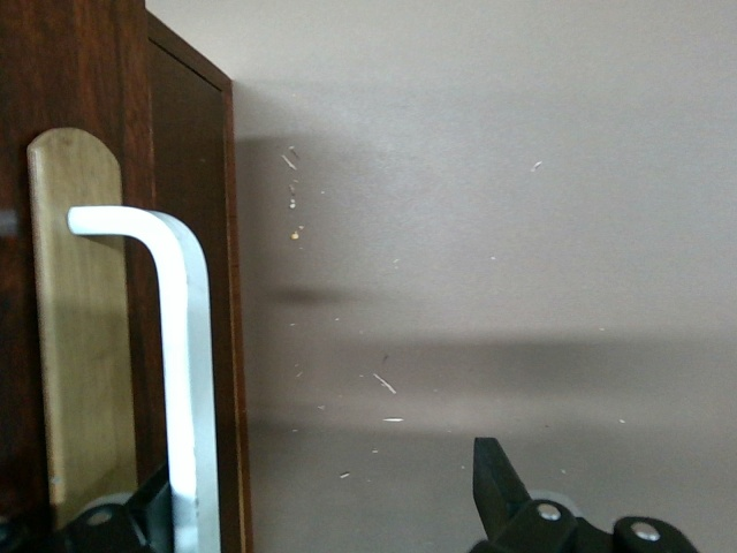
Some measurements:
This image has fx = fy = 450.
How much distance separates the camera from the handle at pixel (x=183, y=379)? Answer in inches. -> 4.4 in
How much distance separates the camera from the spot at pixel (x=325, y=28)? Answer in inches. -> 10.0 in
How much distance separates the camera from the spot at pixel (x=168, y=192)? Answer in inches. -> 8.0 in
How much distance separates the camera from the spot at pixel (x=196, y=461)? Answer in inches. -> 4.6 in
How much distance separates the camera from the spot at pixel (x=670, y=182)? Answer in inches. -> 9.2 in
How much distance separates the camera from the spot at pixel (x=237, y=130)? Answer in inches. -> 10.5 in
